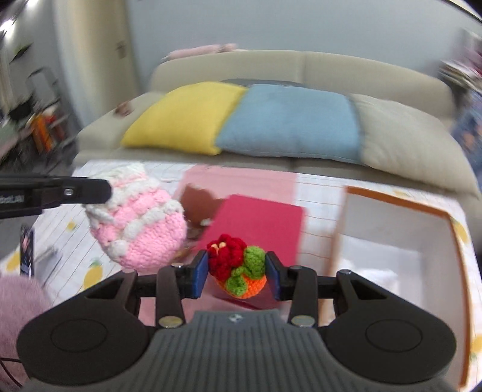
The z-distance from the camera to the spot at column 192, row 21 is 112.3 centimeters.
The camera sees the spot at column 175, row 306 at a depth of 6.3 centimeters.
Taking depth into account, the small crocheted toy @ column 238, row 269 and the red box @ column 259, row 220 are 16.3 centimeters apart.
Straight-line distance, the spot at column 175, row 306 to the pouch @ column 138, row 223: 10.9 centimeters.
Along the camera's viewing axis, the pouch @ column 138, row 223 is 15.7 centimeters out.
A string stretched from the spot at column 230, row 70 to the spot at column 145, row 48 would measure 81.4 centimeters.
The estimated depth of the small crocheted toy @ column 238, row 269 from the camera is 13.3 centimeters.
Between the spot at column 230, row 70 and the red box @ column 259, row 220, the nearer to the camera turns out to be the red box @ column 259, row 220.
